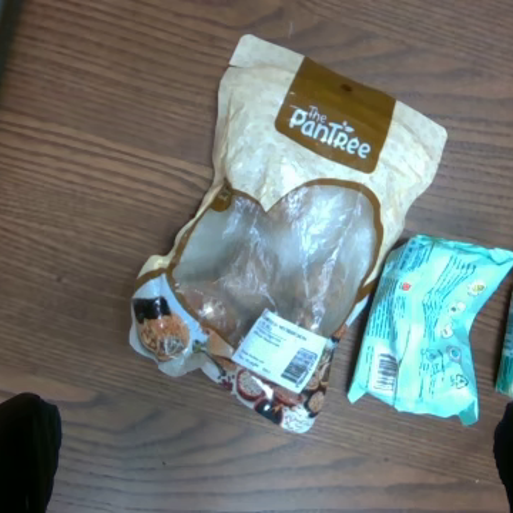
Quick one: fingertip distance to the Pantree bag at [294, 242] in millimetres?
The fingertips are 190 millimetres from the Pantree bag at [294, 242].
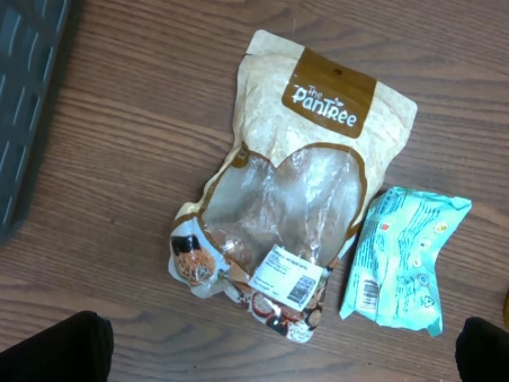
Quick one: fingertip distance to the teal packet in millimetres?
The fingertips are 223 millimetres from the teal packet.
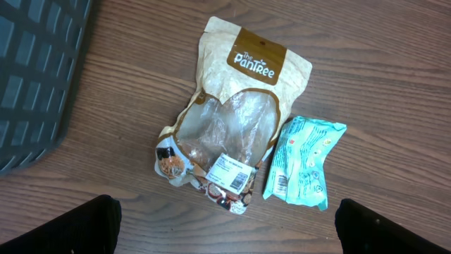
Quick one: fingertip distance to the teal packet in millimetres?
The fingertips are 220 millimetres from the teal packet.
